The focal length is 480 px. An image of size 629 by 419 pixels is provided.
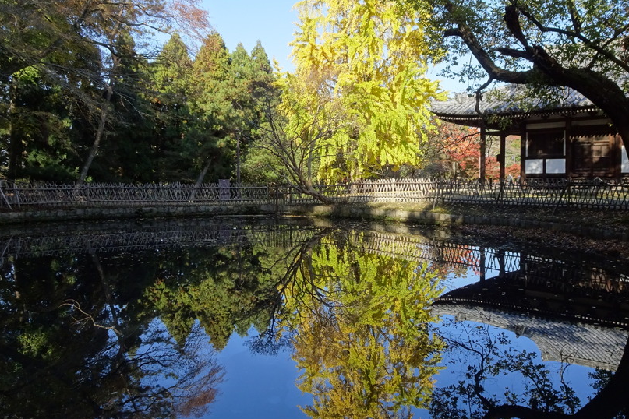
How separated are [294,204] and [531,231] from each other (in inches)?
490

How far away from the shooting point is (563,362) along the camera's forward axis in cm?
459

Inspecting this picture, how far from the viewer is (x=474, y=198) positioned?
17.7m

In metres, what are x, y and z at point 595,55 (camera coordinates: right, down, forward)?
(7.14, -3.92, 11.71)

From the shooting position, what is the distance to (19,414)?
3.83 m

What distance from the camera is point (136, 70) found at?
22966mm

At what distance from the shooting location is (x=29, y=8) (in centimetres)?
1540

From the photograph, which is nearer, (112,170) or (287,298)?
(287,298)

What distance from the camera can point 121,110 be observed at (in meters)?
27.4

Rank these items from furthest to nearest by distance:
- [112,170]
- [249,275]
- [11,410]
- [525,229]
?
[112,170] → [525,229] → [249,275] → [11,410]

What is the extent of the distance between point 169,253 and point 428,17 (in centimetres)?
897

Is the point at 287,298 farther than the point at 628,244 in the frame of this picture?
No

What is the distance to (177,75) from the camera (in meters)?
26.2

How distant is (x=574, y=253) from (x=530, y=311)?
5.05m

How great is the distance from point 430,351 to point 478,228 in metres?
10.7

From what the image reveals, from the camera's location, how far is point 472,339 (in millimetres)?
5324

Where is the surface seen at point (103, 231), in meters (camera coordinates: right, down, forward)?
(-7.20, 0.75, 16.84)

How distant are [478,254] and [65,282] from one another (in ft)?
27.5

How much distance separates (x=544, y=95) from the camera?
12239mm

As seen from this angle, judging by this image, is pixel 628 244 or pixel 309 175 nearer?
pixel 628 244

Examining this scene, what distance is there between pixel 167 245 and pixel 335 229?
5942mm

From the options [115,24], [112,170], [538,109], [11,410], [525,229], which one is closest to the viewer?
[11,410]

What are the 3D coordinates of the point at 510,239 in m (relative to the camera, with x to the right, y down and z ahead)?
(5.44, 0.83, 13.01)
